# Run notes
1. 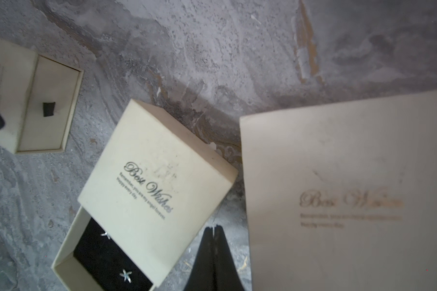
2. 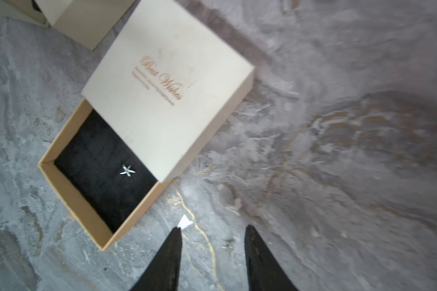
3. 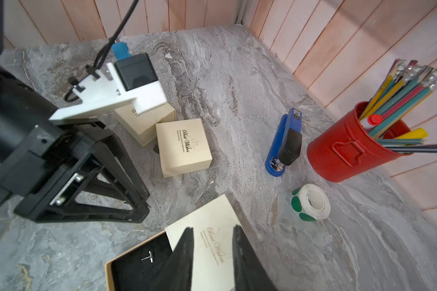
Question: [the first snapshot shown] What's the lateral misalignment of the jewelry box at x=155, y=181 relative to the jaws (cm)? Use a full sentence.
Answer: Centering the tool tip on the jewelry box at x=155, y=181 calls for a sideways translation of 3.6 cm left.

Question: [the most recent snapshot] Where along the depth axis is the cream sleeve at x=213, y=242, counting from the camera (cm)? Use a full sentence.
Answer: The estimated depth of the cream sleeve at x=213, y=242 from the camera is 20.6 cm.

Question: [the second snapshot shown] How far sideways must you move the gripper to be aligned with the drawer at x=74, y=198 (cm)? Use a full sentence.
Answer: For the fingers to line up with the drawer at x=74, y=198, the hand should shift 12.7 cm left.

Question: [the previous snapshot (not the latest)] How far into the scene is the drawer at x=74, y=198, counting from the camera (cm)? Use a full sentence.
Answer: The camera is separated from the drawer at x=74, y=198 by 14.6 cm.

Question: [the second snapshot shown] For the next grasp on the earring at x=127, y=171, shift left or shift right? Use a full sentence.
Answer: With the gripper as reference, the earring at x=127, y=171 sits to the left.

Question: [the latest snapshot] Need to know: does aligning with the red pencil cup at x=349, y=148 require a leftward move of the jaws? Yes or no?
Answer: no

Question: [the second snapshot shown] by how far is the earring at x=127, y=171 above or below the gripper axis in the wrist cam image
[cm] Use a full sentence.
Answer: The vertical component of the earring at x=127, y=171's offset from the gripper axis, in the wrist image, is 0.5 cm up.

